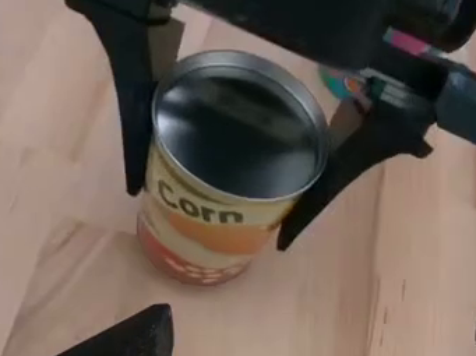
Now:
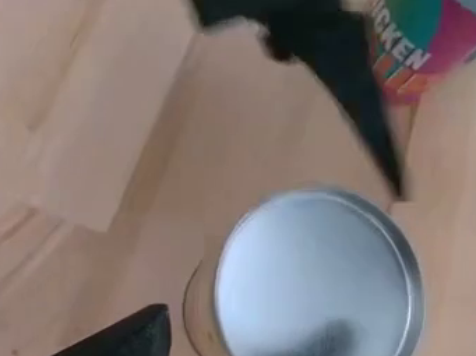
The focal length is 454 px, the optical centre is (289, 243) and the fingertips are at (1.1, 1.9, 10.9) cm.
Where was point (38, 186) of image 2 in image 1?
[82, 204]
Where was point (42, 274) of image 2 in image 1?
[93, 273]
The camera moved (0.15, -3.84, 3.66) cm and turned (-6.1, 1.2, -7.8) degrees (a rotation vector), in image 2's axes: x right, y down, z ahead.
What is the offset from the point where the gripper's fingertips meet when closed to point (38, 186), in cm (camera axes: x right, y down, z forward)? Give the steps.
Match in image 1: (82, 204)
Lens distortion: small
With the camera's turn undone = (82, 204) rotated by (6.1, -1.2, 7.8) degrees = (77, 125)
Shift in y = 125 - 186 = -61 px
Pixels from centre = 125 - 243 = -118 px
Depth = (focal length * move down - pixels from centre * move ahead) / shift = (454 * (-3.84) - (-118) * 3.66) / (-61) = (-1743.36 - (-431.88)) / (-61) = -1311.48 / (-61) = 21.5 cm
Right of the camera = (x - centre x) * depth / focal length = (38 - 289) * 21.5 / 454 = -11.9 cm
Down from the camera = (y - centre y) * depth / focal length = (186 - 243) * 21.5 / 454 = -2.7 cm
From the fingertips = (right, down, depth) - fingertips = (-11.9, -2.7, 21.5) - (1.1, 1.9, 10.9) = (-13.0, -4.6, 10.6) cm
Between the fingers? no
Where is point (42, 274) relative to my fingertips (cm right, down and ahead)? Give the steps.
Match in image 1: (93, 273)
Lens distortion: small
With the camera's turn undone = (93, 273) rotated by (6.1, -1.2, 7.8) degrees = (82, 197)
Shift in y = 197 - 274 = -77 px
Pixels from centre = 197 - 243 = -46 px
Depth = (focal length * move down - pixels from centre * move ahead) / shift = (454 * (-3.84) - (-46) * 3.66) / (-77) = (-1743.36 - (-168.36)) / (-77) = -1575 / (-77) = 20.5 cm
Right of the camera = (x - centre x) * depth / focal length = (42 - 289) * 20.5 / 454 = -11.2 cm
Down from the camera = (y - centre y) * depth / focal length = (274 - 243) * 20.5 / 454 = 1.4 cm
From the fingertips = (right, down, depth) - fingertips = (-11.2, 1.4, 20.5) - (1.1, 1.9, 10.9) = (-12.3, -0.5, 9.6) cm
Between the fingers? no
